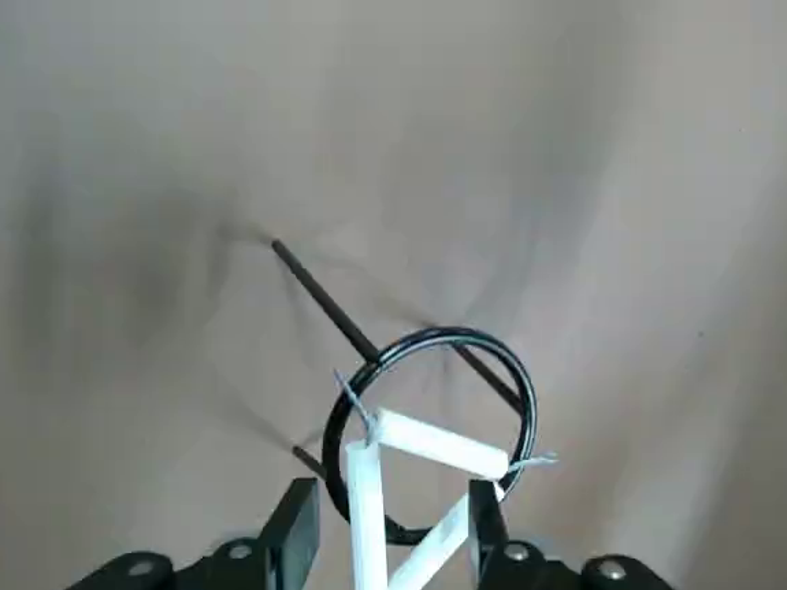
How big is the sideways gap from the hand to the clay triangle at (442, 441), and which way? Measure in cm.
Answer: 1.4 cm right.
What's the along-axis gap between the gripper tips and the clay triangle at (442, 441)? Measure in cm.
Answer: About 1.5 cm.
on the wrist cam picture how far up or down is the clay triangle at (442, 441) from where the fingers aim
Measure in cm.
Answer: 1.6 cm up.
